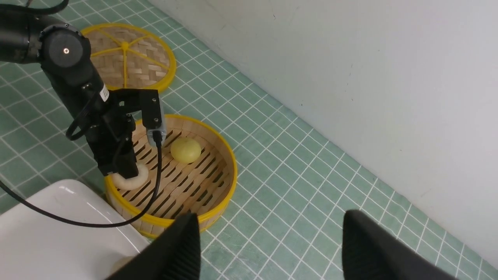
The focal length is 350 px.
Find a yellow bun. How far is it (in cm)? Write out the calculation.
Location: (185, 147)
Edges: (170, 147), (200, 153)
Size in pixels = sqrt((200 - 170)^2 + (153 - 147)^2) = 31 px
True size: about 5.5 cm
Distance from the camera = focal length * true size / size in pixels = 350 * 5.5 / 31 = 62.1 cm
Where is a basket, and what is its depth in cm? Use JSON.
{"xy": [197, 183], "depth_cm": 64.9}
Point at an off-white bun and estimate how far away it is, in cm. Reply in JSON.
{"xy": [125, 184], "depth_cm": 56.9}
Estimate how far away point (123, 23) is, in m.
0.863
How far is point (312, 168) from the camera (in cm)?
80.7
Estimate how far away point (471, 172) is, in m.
0.710
